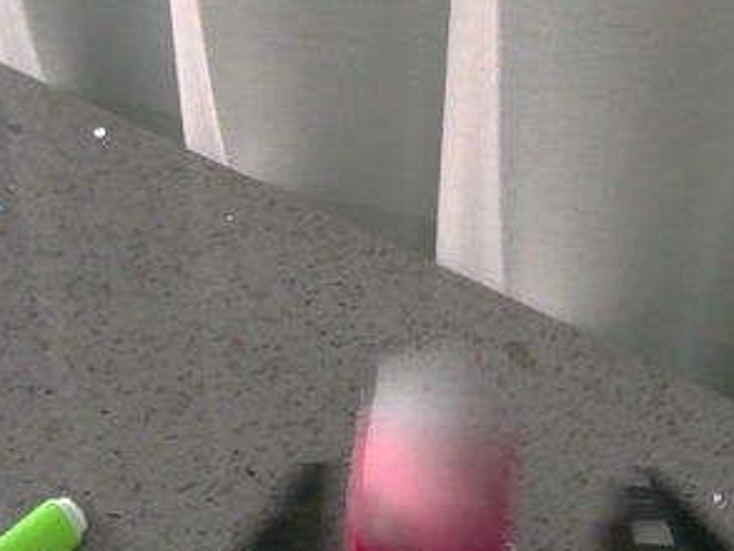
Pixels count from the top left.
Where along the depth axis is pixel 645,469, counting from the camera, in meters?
0.35
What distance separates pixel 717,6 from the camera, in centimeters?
34
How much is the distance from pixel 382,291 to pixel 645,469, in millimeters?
132
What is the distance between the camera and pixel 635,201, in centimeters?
39
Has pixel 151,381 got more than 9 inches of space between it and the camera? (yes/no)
yes
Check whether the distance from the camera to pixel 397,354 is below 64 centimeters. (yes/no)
yes
